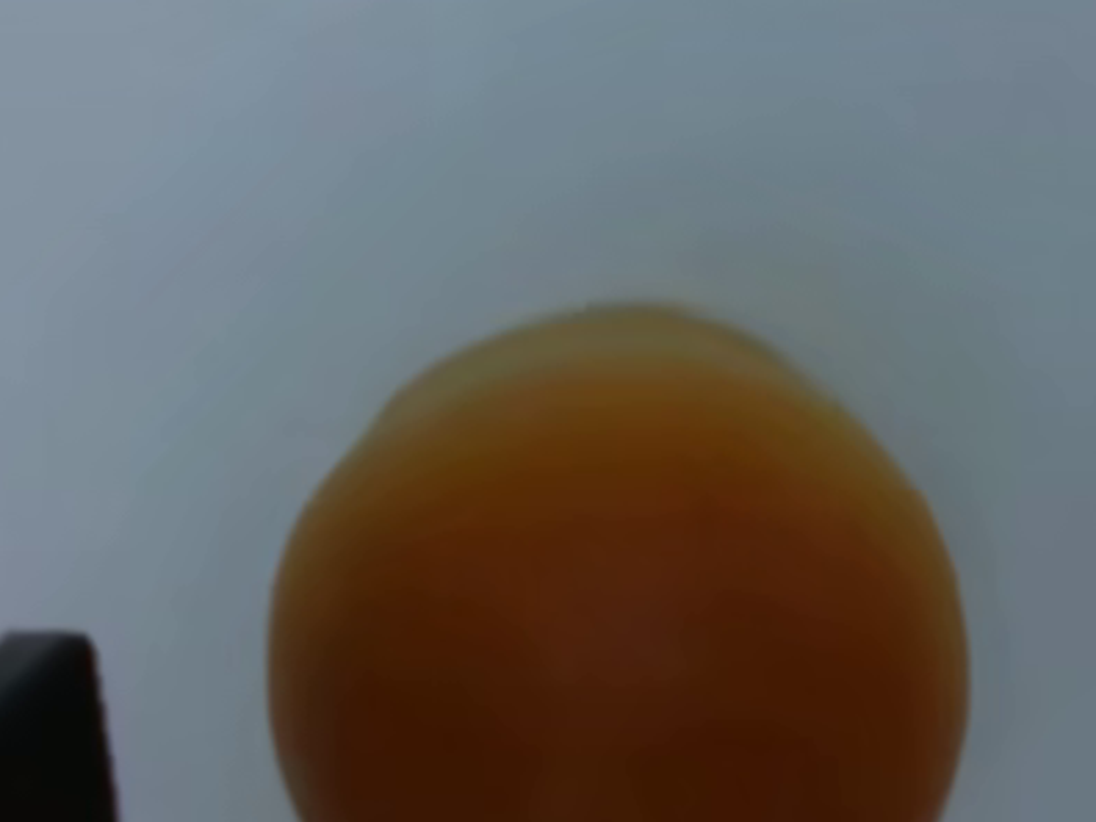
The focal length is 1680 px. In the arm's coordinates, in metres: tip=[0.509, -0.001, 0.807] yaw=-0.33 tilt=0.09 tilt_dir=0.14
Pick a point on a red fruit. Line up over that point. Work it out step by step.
Red fruit: at (621, 615)
Going straight down, the gripper lands at: (683, 601)
Error right in the image ≈ -0.005 m
Error up in the image ≈ -0.002 m
Image right, in the arm's axes = (cos(yaw), sin(yaw)) = (cos(-0.33), sin(-0.33)) = (0.946, -0.324)
Image up, in the arm's axes = (-sin(yaw), cos(yaw)) = (0.324, 0.946)
Move = error right · image right + error up · image up = -0.005 · (0.946, -0.324) + (-0.002) · (0.324, 0.946) = (-0.005, 0.000) m
Target = tip + move = (0.509, -0.001) + (-0.005, 0.000) = (0.504, -0.001) m
Length of the move = √((-0.005)² + 0.000²) = 0.005 m
Lined up before moving (within 0.02 m)? 0.005 < 0.02, so yes
